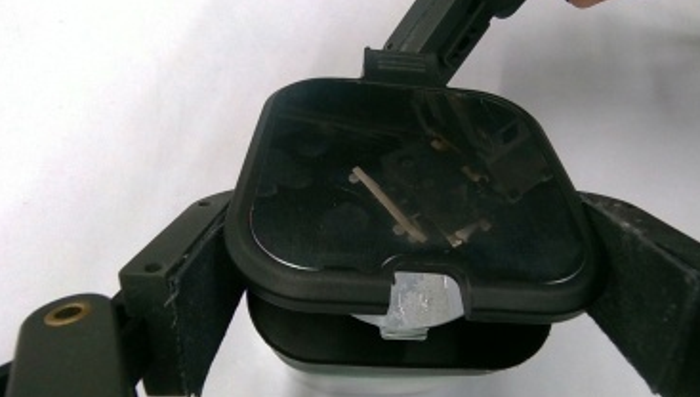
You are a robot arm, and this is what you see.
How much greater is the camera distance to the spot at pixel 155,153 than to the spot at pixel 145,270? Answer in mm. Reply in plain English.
The extra depth of the spot at pixel 155,153 over the spot at pixel 145,270 is 140 millimetres.
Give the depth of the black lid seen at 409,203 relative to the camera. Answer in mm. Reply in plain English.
The picture puts the black lid seen at 409,203 at a depth of 83 millimetres.
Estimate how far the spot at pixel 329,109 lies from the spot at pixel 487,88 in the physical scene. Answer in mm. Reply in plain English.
The vector from the spot at pixel 487,88 to the spot at pixel 329,109 has a length of 171 millimetres.
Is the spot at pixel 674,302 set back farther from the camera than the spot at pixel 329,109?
No
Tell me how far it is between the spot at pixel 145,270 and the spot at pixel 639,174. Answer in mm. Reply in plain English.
The estimated distance from the spot at pixel 639,174 to the spot at pixel 145,270 is 241 millimetres.
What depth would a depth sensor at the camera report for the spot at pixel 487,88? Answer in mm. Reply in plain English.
The z-distance from the camera to the spot at pixel 487,88 is 239 millimetres.
